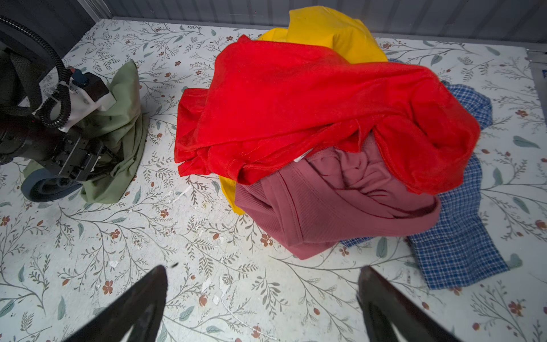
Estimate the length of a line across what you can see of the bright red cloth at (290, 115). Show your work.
Actual span ≈ 45.0 cm
Edges: (180, 101), (476, 140)
Span in the image = √((476 - 180)² + (140 - 101)²) = 299 px
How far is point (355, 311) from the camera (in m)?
0.237
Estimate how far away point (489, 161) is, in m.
0.286
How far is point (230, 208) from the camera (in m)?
0.313
